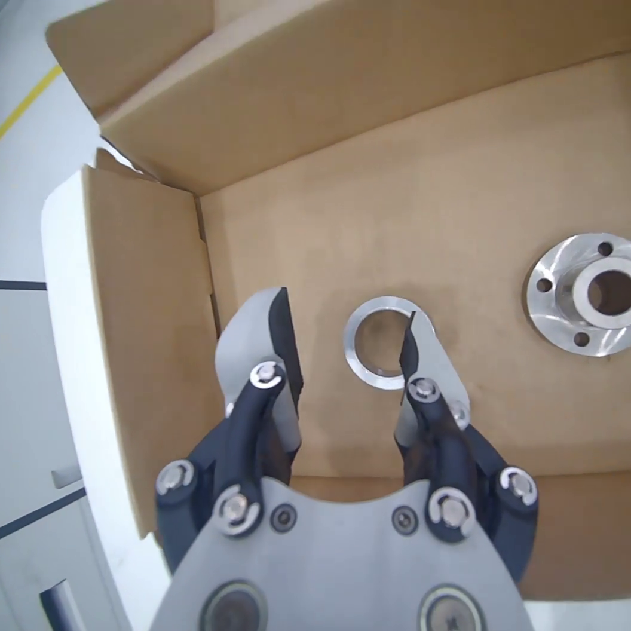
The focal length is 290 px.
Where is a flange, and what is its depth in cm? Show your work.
Pixel: (628, 334)
Edge pixels: (594, 233), (594, 357)
Size in the image = 357 - 233 = 124 px
True size: about 5.7 cm
Depth = focal length * true size / size in the image = 290 * 5.7 / 124 = 13.3 cm
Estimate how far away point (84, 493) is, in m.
0.491
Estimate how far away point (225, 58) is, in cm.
12.2
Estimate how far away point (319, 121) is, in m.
0.156
